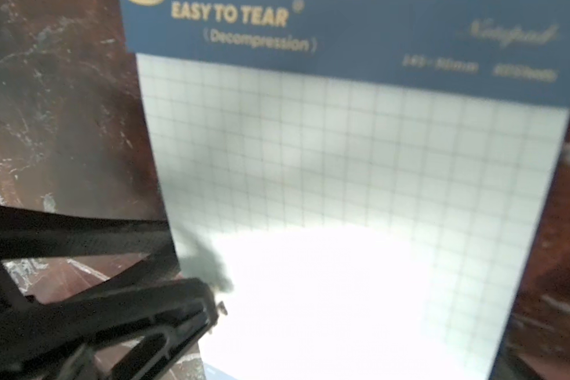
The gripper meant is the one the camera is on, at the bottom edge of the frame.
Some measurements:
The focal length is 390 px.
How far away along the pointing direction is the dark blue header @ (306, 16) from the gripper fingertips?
Roughly 0.012m
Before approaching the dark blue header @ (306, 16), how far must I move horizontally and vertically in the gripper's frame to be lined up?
Right 0.003m, up 0.075m
